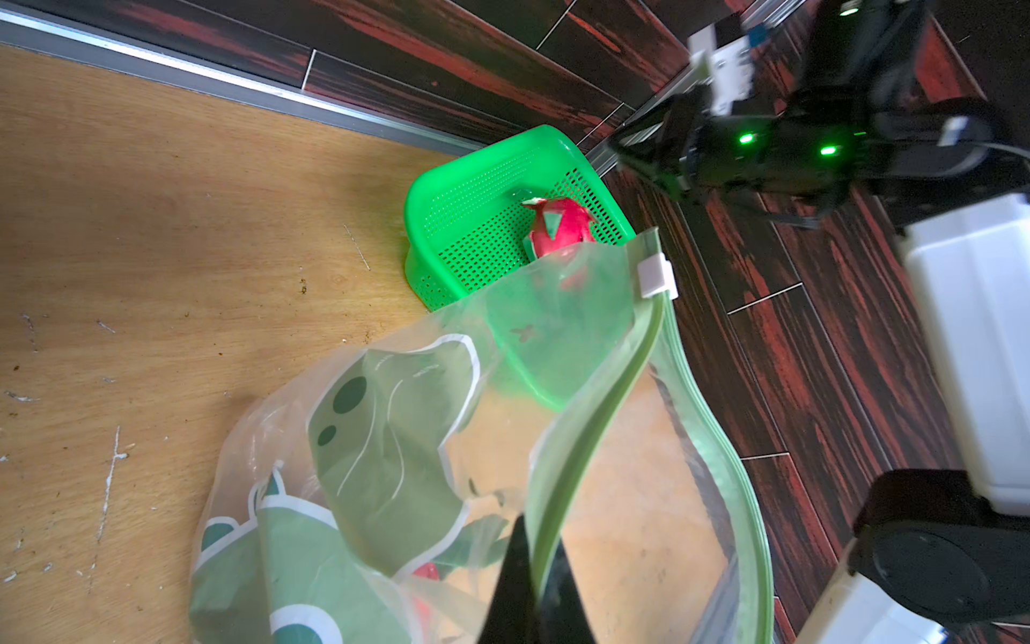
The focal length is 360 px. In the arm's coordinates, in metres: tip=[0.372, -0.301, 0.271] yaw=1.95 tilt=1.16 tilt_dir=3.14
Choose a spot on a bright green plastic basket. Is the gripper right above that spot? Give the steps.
Bright green plastic basket: at (466, 216)
Where the gripper would land: (298, 550)
Gap right in the image ≈ 0.082 m
Gap up in the image ≈ 0.344 m
Image right, in the arm's axes = (cos(yaw), sin(yaw)) = (cos(1.95), sin(1.95)) = (-0.370, 0.929)
Image up, in the arm's axes = (-sin(yaw), cos(yaw)) = (-0.929, -0.370)
Move = gap right × image right + gap up × image up = 0.082 × (-0.370, 0.929) + 0.344 × (-0.929, -0.370) = (-0.350, -0.051) m
New position = tip + move = (0.372, -0.301) + (-0.350, -0.051) = (0.022, -0.352) m
Length of the move = √((-0.350)² + (-0.051)²) = 0.354 m
Lined up (within 0.02 m)? 0.354 ≥ 0.02, so no
